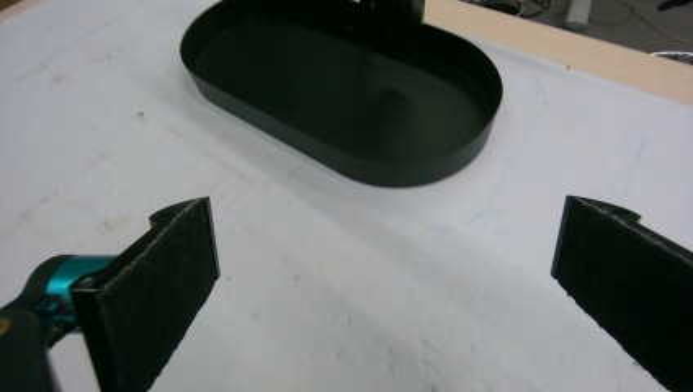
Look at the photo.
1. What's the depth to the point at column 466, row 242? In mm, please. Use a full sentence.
Along the camera's viewing axis, the point at column 466, row 242 is 227 mm out.
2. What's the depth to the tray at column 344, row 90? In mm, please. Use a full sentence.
Along the camera's viewing axis, the tray at column 344, row 90 is 311 mm out.
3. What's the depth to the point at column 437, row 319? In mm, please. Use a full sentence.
Along the camera's viewing axis, the point at column 437, row 319 is 203 mm out.
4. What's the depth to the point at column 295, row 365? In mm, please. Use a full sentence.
Along the camera's viewing axis, the point at column 295, row 365 is 196 mm out.
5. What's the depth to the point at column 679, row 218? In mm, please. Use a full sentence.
Along the camera's viewing axis, the point at column 679, row 218 is 221 mm out.
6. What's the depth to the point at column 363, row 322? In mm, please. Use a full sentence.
Along the camera's viewing axis, the point at column 363, row 322 is 205 mm out.
